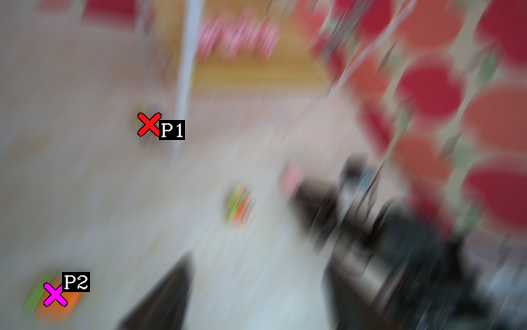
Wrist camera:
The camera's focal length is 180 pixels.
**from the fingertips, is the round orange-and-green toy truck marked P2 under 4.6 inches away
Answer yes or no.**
no

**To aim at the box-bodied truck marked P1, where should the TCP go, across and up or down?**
The offset is 6.8 inches to the left and 0.2 inches up.

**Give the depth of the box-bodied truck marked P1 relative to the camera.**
Its depth is about 11.6 inches.

